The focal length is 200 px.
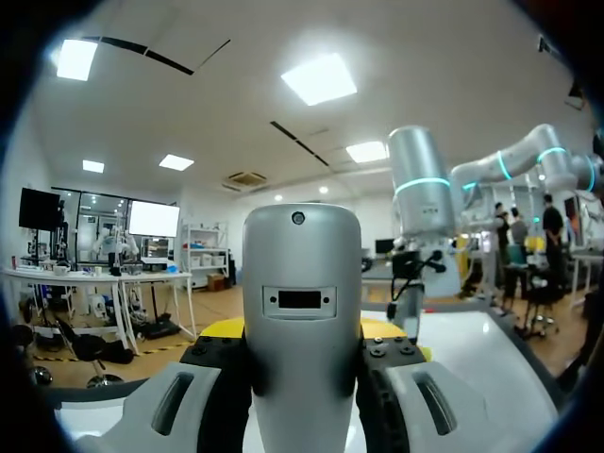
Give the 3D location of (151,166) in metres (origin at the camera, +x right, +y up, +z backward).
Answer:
(-3.134, 1.354, -2.971)

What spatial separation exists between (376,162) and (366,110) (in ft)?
5.534

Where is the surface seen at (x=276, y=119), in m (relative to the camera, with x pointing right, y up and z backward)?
(-0.390, 1.502, -2.307)

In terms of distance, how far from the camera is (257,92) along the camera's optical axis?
1.761 m

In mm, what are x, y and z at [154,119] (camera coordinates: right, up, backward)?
(-2058, 1544, -1771)

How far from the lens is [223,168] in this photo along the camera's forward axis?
144.10 inches

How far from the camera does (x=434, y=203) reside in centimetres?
24.5

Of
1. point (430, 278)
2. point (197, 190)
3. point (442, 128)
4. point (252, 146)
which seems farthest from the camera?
point (197, 190)

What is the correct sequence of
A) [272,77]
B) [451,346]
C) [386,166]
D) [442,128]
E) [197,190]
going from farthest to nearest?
[197,190] → [386,166] → [442,128] → [272,77] → [451,346]

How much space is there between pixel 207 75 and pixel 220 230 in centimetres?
405.2

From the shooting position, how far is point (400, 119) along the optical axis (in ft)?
7.155

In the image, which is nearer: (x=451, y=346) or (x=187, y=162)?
(x=451, y=346)

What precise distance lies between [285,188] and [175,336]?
4072mm

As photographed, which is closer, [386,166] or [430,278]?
[430,278]

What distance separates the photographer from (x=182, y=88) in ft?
4.701

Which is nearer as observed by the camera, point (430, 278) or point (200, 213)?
point (430, 278)

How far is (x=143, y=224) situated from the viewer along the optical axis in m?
1.613

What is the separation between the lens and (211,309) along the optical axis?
9.254ft

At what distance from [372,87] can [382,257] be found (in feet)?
12.667

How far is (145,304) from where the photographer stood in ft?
8.086

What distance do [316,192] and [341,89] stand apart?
351.5 cm

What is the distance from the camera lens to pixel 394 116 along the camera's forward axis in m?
2.146

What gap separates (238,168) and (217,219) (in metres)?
1.774
